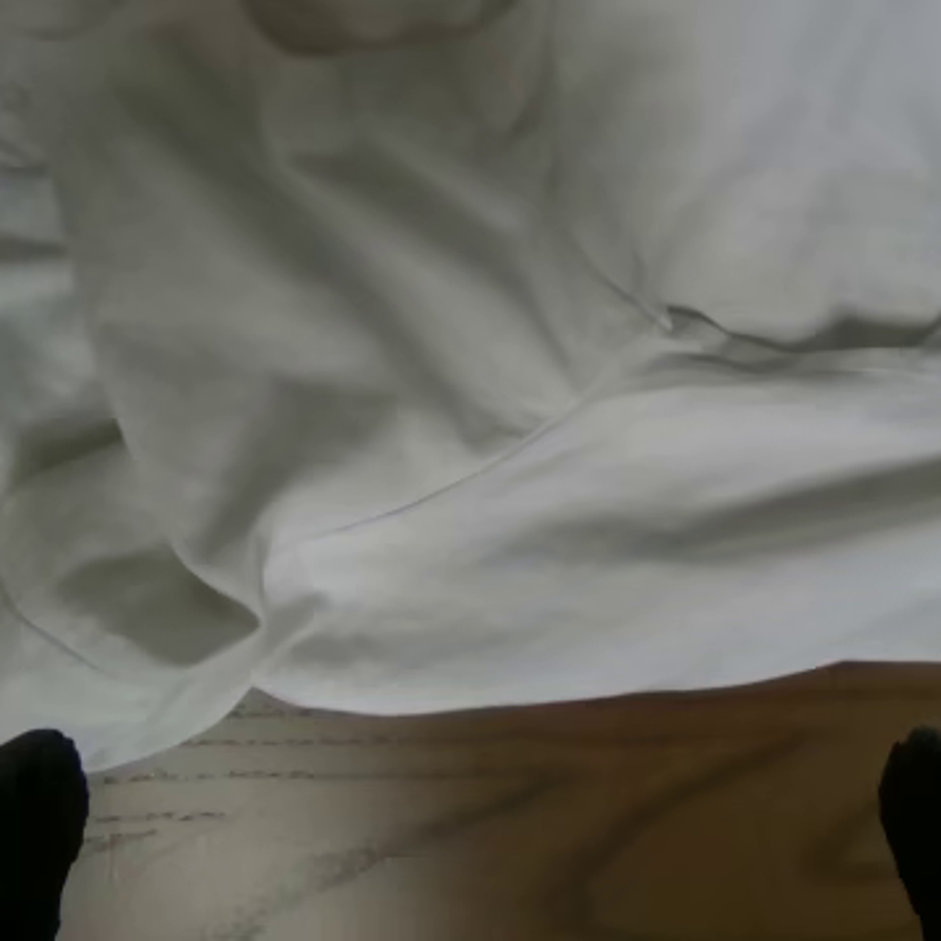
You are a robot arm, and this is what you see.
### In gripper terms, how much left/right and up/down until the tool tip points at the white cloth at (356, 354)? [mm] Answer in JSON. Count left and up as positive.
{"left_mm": 30, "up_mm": 10}

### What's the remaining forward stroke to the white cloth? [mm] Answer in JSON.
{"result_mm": 119}

